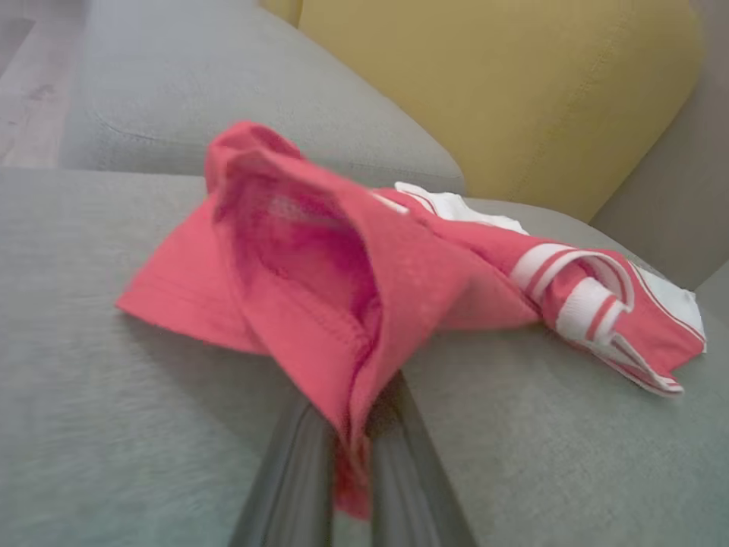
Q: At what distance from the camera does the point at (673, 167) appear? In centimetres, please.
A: The camera is 70.1 cm from the point at (673, 167).
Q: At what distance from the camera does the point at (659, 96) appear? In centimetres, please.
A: The camera is 60.6 cm from the point at (659, 96).
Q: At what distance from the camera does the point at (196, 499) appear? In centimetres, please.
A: The camera is 10.0 cm from the point at (196, 499).
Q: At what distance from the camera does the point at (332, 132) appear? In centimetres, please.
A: The camera is 49.9 cm from the point at (332, 132).
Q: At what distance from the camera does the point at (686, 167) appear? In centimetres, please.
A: The camera is 68.4 cm from the point at (686, 167).
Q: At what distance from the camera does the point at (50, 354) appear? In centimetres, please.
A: The camera is 11.6 cm from the point at (50, 354).
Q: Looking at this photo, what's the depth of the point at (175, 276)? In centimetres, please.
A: The camera is 14.5 cm from the point at (175, 276).
